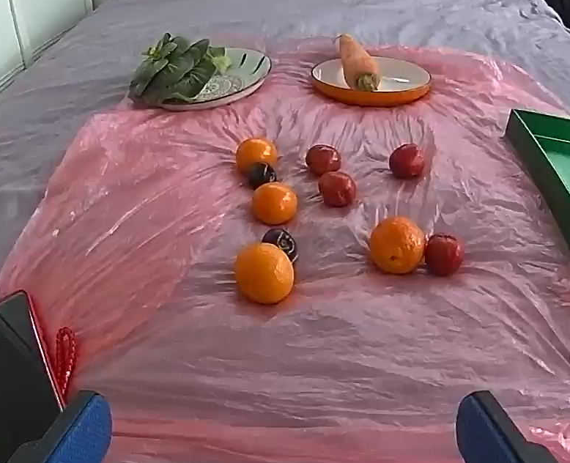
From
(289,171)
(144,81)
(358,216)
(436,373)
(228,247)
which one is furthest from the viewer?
(144,81)

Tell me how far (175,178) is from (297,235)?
0.138 m

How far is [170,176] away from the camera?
1.386 feet

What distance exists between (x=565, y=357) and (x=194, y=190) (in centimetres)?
33.9

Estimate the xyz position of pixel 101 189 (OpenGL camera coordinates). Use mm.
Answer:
(-174, 42, -404)

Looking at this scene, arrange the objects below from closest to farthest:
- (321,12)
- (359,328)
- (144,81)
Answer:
(359,328)
(144,81)
(321,12)

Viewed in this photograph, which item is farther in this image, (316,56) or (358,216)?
(316,56)

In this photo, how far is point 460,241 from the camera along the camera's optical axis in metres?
0.345

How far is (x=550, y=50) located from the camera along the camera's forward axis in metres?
0.845

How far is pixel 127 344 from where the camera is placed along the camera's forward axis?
11.37 inches

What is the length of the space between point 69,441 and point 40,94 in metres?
0.715

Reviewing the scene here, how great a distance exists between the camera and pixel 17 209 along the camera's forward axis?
15.71 inches

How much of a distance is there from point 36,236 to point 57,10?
1.496m

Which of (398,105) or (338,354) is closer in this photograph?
(338,354)

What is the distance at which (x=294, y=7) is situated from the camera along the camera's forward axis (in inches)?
37.27

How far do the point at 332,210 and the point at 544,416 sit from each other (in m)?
0.243

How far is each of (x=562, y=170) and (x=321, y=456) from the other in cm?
41.2

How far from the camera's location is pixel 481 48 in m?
0.779

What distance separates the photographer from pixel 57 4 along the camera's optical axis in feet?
4.621

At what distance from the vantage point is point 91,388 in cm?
26.8

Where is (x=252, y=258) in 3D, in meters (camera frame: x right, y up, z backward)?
(-0.023, -0.019, -0.314)

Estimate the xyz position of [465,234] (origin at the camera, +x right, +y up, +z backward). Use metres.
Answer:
(0.150, -0.001, -0.354)

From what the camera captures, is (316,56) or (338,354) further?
(316,56)
